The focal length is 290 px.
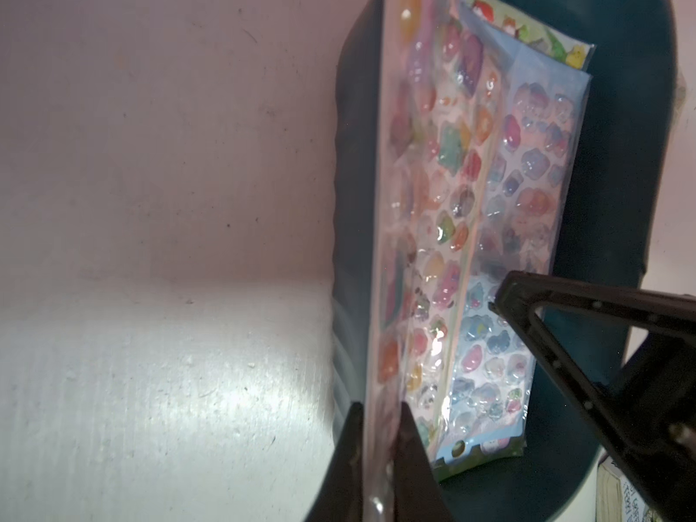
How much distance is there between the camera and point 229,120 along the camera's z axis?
11.3 centimetres

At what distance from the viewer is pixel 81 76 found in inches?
3.82

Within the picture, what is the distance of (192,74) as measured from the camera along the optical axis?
0.107 metres

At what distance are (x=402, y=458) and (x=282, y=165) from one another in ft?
0.347

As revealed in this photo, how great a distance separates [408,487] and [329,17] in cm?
15.2

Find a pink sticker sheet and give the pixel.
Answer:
(402,189)

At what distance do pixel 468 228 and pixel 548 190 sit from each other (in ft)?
0.178

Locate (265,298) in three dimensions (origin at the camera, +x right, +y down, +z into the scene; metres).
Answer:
(-0.036, 0.015, 0.133)

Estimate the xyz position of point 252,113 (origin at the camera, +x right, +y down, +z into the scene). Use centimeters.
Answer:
(-3.6, -5.3, 11.6)

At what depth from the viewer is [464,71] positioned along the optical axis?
0.105 m

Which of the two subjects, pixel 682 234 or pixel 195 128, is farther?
pixel 682 234

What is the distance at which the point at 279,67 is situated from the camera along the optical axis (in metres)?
0.116

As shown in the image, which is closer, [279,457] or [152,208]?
[152,208]

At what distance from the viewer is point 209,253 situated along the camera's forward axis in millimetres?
120

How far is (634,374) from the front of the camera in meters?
0.111

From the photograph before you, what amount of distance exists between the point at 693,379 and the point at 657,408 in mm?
15

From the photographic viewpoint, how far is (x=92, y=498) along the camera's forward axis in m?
0.122

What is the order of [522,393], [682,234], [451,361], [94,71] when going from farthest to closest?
[682,234] > [522,393] > [451,361] > [94,71]
